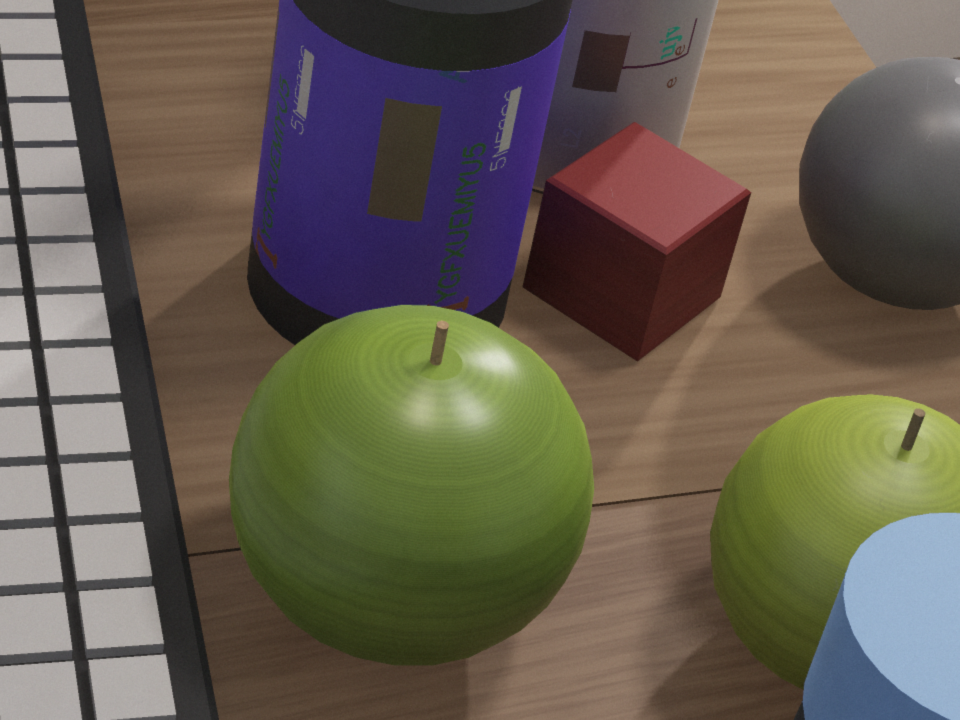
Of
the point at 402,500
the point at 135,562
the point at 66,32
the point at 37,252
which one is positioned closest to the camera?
the point at 402,500

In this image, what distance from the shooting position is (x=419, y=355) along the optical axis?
498 millimetres

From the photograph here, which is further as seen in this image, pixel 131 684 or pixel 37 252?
pixel 37 252

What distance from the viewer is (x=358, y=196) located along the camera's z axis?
564mm

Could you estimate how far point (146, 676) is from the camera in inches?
19.56

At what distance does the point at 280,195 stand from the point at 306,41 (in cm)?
4.7

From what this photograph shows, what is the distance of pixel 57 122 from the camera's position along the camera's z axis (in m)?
0.628

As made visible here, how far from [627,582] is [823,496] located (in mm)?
70

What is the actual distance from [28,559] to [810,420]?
0.171 meters

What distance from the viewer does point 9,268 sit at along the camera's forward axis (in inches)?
22.95

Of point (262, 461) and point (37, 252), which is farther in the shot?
point (37, 252)

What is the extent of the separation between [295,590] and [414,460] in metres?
0.040

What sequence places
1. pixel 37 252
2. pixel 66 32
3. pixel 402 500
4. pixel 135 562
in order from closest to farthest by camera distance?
pixel 402 500
pixel 135 562
pixel 37 252
pixel 66 32

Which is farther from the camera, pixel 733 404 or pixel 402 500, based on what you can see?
pixel 733 404

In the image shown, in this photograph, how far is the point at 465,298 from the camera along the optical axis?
59.1 centimetres

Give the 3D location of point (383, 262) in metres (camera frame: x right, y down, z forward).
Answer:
(-0.023, -0.023, 0.575)

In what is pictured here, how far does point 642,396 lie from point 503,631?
4.65 inches

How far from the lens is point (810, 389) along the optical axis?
0.621 metres

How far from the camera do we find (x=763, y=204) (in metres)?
0.676

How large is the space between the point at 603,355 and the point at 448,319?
0.114m

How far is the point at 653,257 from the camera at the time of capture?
23.45 inches

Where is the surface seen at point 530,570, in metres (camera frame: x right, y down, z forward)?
(0.010, 0.043, 0.497)

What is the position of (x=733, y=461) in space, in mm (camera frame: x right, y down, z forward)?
(63, 25, 596)
